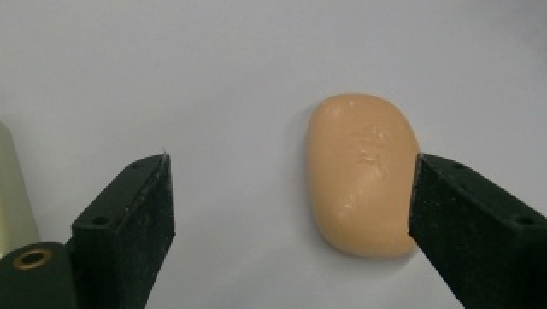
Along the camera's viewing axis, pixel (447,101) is 0.239m out.
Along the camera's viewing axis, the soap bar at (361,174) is 0.174m out.
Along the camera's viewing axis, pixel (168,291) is 0.159m out.
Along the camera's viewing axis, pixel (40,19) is 0.252m out.
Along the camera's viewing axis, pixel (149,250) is 0.080m out.
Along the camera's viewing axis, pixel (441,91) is 0.244m out.
